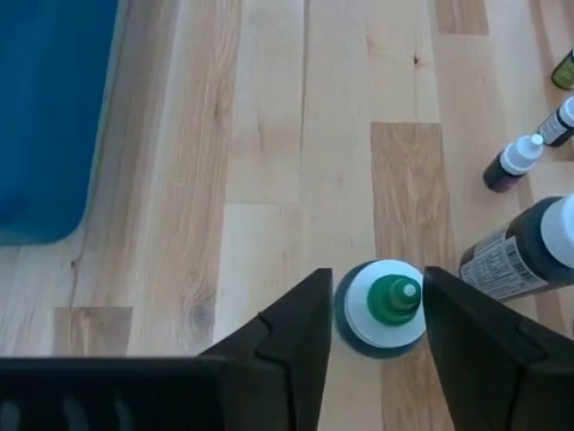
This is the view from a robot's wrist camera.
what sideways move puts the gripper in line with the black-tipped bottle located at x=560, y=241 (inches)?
2.6 inches right
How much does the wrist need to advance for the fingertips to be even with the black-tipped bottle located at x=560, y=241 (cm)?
2.8 centimetres
